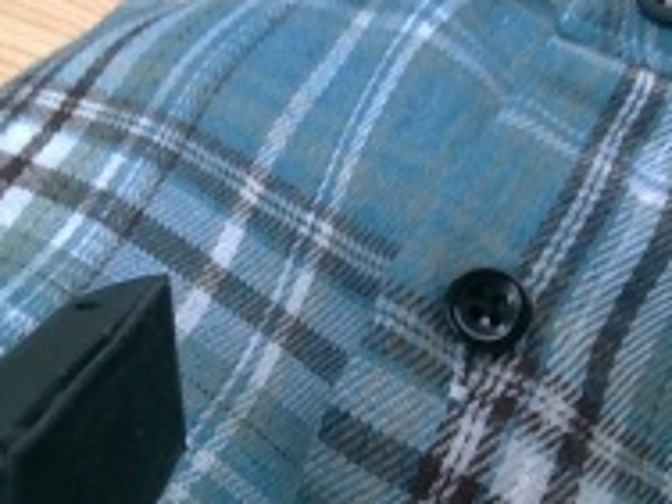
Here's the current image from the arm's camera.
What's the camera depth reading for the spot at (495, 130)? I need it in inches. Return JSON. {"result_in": 4.4}
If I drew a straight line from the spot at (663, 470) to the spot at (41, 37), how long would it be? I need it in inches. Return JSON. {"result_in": 7.7}
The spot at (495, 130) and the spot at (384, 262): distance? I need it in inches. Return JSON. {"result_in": 1.0}
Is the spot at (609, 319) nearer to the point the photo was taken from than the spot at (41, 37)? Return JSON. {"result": true}
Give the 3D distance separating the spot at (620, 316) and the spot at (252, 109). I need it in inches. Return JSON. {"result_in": 2.7}
